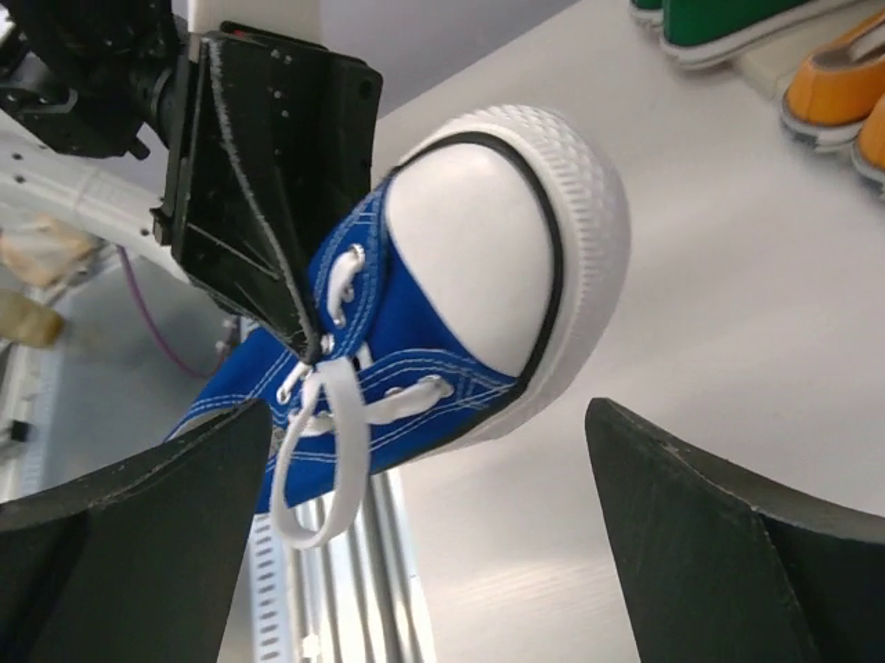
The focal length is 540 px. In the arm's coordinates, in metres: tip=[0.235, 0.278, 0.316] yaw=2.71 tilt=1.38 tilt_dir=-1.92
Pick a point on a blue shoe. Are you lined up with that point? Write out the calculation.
Blue shoe: at (468, 283)
Where the gripper would land if lowered vertically: (476, 449)
Error right in the image ≈ 0.016 m
Error up in the image ≈ 0.030 m
Image right, in the arm's axes = (cos(yaw), sin(yaw)) = (cos(2.71), sin(2.71)) = (-0.908, 0.418)
Image up, in the arm's axes = (-sin(yaw), cos(yaw)) = (-0.418, -0.908)
Move = error right · image right + error up · image up = 0.016 · (-0.908, 0.418) + 0.030 · (-0.418, -0.908) = (-0.027, -0.021) m
Target = tip + move = (0.235, 0.278) + (-0.027, -0.021) = (0.208, 0.257) m
Distance to move = √((-0.027)² + (-0.021)²) = 0.034 m
Lined up (within 0.02 m)? 0.034 ≥ 0.02, so no
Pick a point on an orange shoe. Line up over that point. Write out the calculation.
Orange shoe: at (837, 86)
Where the gripper would land if lowered vertically: (476, 449)
Error right in the image ≈ 0.217 m
Error up in the image ≈ 0.272 m
Image right, in the arm's axes = (cos(yaw), sin(yaw)) = (cos(2.71), sin(2.71)) = (-0.908, 0.418)
Image up, in the arm's axes = (-sin(yaw), cos(yaw)) = (-0.418, -0.908)
Move = error right · image right + error up · image up = 0.217 · (-0.908, 0.418) + 0.272 · (-0.418, -0.908) = (-0.311, -0.156) m
Target = tip + move = (0.235, 0.278) + (-0.311, -0.156) = (-0.076, 0.122) m
Distance to move = √((-0.311)² + (-0.156)²) = 0.348 m
Lined up to begin with (within 0.02 m)? 0.348 ≥ 0.02, so no
